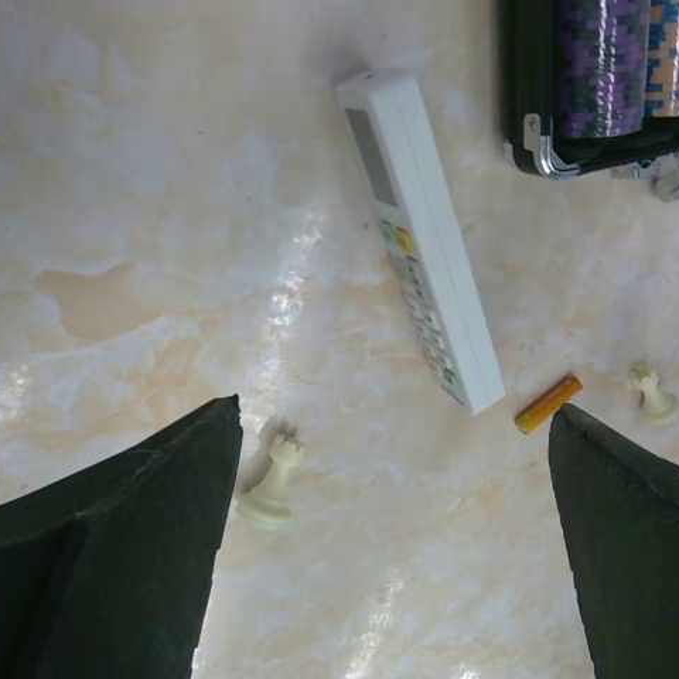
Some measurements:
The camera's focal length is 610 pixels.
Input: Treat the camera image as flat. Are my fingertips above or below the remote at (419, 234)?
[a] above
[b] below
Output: b
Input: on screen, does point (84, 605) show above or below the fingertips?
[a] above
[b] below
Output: b
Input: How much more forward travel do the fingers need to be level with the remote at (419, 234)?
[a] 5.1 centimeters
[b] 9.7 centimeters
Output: b
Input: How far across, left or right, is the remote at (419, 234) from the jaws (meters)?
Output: Right: 0.011 meters.
